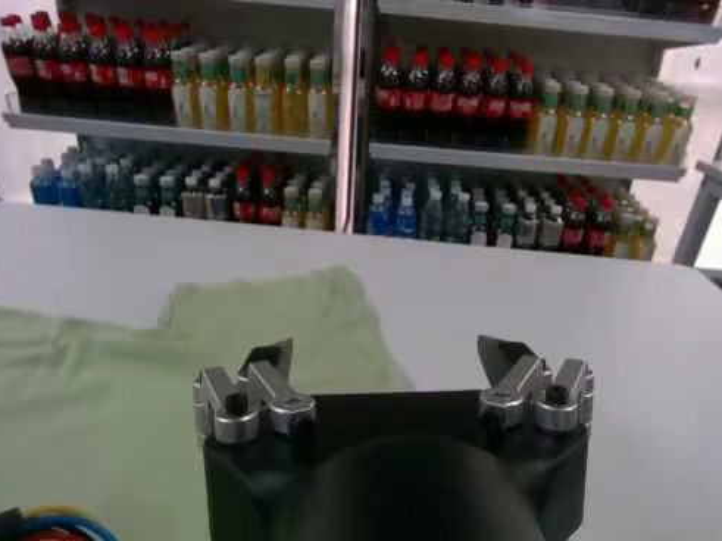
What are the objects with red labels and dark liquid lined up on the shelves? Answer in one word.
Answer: Bottles
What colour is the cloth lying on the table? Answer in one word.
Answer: Green
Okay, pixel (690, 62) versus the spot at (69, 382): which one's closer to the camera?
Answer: The spot at (69, 382).
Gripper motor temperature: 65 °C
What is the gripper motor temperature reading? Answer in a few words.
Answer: 65 °C
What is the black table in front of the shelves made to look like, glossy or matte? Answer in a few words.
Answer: The table is white, not black.
